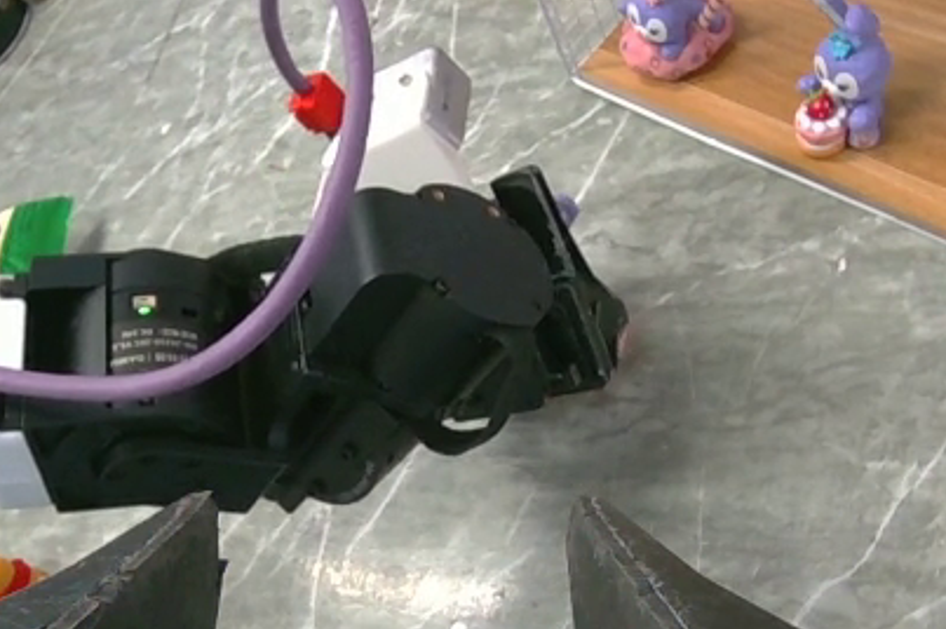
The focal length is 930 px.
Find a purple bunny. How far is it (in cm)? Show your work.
Pixel: (853, 62)
Edge pixels: (812, 61), (889, 67)
Size in pixels = √((889 - 812)² + (67 - 61)²) = 77 px
True size ≈ 3.4 cm
Depth = focal length · true size / size in pixels = 930 · 3.4 / 77 = 41.1 cm
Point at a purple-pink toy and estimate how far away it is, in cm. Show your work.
Pixel: (679, 22)
Edge pixels: (622, 8), (727, 6)
Size in pixels = √((727 - 622)² + (8 - 6)²) = 105 px
True size ≈ 5.7 cm
Depth = focal length · true size / size in pixels = 930 · 5.7 / 105 = 50.5 cm
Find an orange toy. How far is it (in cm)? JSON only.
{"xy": [1, 571], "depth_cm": 56.8}
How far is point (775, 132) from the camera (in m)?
0.49
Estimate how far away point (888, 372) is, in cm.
42.5
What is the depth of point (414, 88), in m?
0.36
